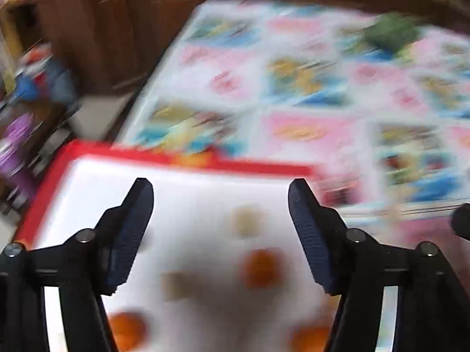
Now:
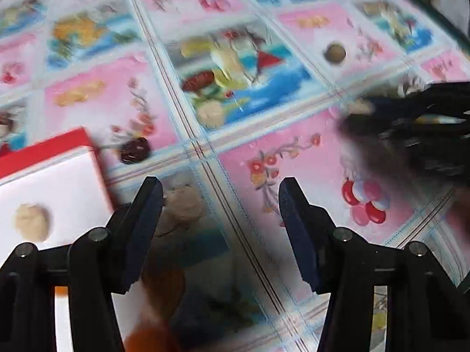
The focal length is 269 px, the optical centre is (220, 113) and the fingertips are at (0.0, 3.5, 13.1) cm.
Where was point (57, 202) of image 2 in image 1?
[275, 213]
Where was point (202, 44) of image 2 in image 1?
[396, 133]
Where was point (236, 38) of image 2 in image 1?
[419, 138]
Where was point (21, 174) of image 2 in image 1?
[246, 179]
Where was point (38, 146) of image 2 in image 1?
[267, 162]
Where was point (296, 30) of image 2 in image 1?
[458, 144]
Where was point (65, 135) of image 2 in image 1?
[296, 166]
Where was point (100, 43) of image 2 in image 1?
[315, 96]
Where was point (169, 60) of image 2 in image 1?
[371, 136]
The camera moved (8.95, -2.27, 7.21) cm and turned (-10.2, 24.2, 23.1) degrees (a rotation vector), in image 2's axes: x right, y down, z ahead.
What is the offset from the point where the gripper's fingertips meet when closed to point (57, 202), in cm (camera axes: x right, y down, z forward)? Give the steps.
Same point in image 1: (275, 213)
Lens distortion: too large to triangulate
Estimated depth ≈ 16.2 cm
Right of the camera ≈ -12.0 cm
Down from the camera ≈ 6.6 cm
Offset = (right, down, depth) - fingertips = (-12.0, 6.6, 16.2) - (0.0, 3.5, 13.1) = (-12.0, 3.1, 3.1) cm
If I closed now, would that point be between the fingertips? no
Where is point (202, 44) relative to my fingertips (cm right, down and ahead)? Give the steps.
Same point in image 1: (396, 133)
Lens distortion: too large to triangulate
Estimated depth ≈ 27.4 cm
Right of the camera = (x - centre x) × depth / focal length = (202 - 220) × 27.4 / 269 = -1.8 cm
Down from the camera = (y - centre y) × depth / focal length = (44 - 113) × 27.4 / 269 = -7.0 cm
Offset = (right, down, depth) - fingertips = (-1.8, -7.0, 27.4) - (0.0, 3.5, 13.1) = (-1.8, -10.5, 14.3) cm
If I closed now, would that point be between the fingertips? no
